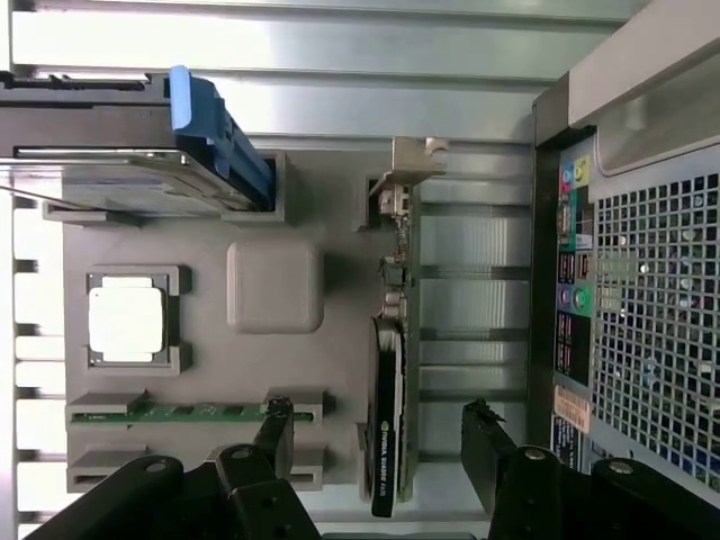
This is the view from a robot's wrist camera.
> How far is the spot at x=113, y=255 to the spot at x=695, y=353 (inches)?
about 11.7 inches
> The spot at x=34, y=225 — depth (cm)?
about 27.3 centimeters
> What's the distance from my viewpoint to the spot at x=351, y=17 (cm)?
about 27.6 centimeters
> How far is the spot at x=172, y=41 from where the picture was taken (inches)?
about 10.8 inches
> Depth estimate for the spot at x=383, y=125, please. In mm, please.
about 279 millimeters
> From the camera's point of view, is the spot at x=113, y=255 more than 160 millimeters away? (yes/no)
yes
